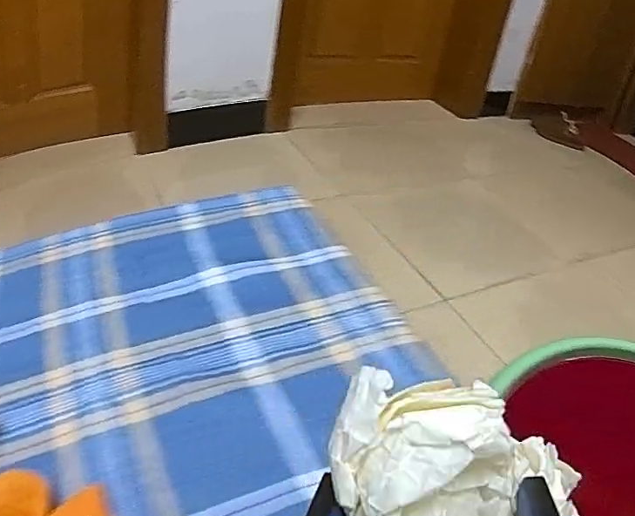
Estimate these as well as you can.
please estimate depth for the surface at column 372, row 105
(in feet) -> ~7.2 ft
How much distance separates the camera from the surface at column 561, row 220 (feet)? -> ~5.2 ft
Find the distance between the surface at column 634, row 158 and the camera. (in feet) -> ~7.3 ft
In terms of distance from the camera, does the surface at column 188, row 443 exceed the surface at column 536, row 214? -> No
Of the two, the surface at column 564, row 433 and the surface at column 442, row 184, which one is farther back? -> The surface at column 442, row 184
